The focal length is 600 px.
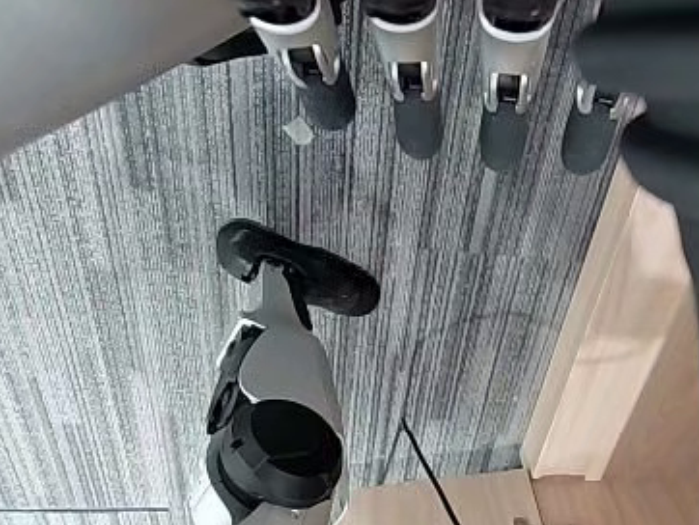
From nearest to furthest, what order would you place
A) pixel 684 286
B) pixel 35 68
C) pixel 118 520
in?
pixel 35 68 → pixel 684 286 → pixel 118 520

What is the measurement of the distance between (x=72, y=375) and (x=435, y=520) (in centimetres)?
48.4

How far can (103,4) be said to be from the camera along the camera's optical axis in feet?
0.518

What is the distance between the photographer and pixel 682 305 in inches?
24.69

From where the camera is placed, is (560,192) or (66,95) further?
(560,192)

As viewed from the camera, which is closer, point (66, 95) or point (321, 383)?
point (66, 95)

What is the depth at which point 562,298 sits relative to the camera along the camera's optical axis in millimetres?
710

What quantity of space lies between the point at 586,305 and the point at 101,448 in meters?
0.656

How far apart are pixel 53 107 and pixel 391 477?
814 mm

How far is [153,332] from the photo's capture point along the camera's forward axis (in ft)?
2.463

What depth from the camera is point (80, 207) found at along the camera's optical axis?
669 millimetres

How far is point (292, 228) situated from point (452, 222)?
0.173 metres

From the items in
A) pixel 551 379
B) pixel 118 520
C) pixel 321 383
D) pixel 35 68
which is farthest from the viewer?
pixel 118 520

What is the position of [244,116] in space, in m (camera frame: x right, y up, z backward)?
(-0.096, 0.136, -0.614)

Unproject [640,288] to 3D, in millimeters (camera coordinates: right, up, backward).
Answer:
(315, -27, -620)

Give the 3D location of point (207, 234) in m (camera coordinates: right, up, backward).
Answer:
(-0.147, 0.028, -0.683)

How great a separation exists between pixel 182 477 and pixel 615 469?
24.10 inches

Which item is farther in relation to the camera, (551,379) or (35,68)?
(551,379)

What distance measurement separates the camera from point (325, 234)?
2.225 ft

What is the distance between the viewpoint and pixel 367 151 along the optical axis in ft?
2.050

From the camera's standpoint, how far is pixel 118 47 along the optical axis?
0.166 meters

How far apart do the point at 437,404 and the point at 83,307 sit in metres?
0.436

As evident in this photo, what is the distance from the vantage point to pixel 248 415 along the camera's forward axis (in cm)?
41.8
